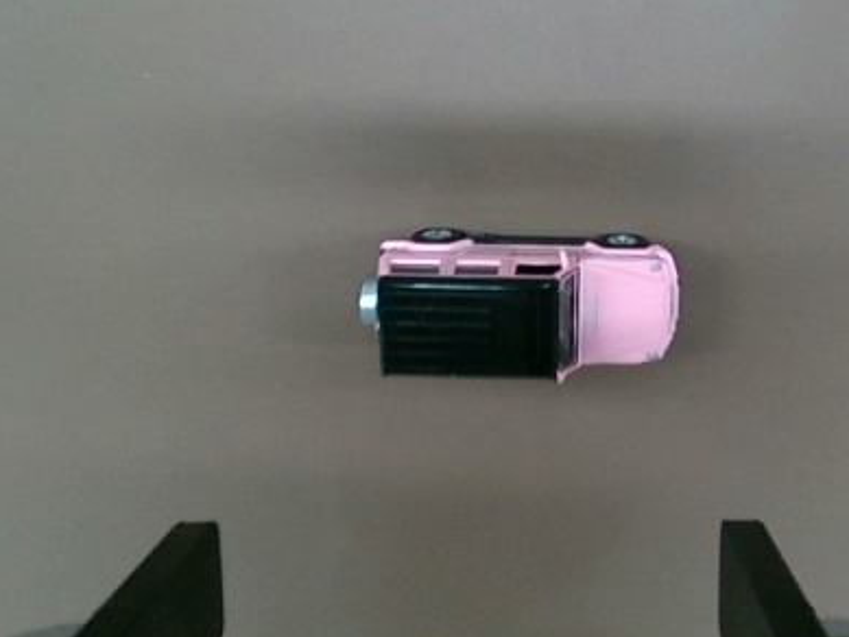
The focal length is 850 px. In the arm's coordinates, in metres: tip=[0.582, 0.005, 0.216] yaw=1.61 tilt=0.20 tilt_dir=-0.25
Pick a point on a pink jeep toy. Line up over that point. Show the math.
Pink jeep toy: pixel (459, 304)
Where the gripper would land: (525, 248)
Error right in the picture ≈ -0.024 m
Error up in the picture ≈ -0.015 m
Picture right, in the arm's axes = (cos(yaw), sin(yaw)) = (cos(1.61), sin(1.61)) = (-0.039, 0.999)
Picture up, in the arm's axes = (-sin(yaw), cos(yaw)) = (-0.999, -0.039)
Move = error right · picture right + error up · picture up = -0.024 · (-0.039, 0.999) + (-0.015) · (-0.999, -0.039) = (0.016, -0.023) m
Goal = tip + move = (0.582, 0.005) + (0.016, -0.023) = (0.598, -0.018) m
Length of the move = √(0.016² + (-0.023)²) = 0.028 m
Lined up before moving (within 0.02 m)? 0.028 ≥ 0.02, so no
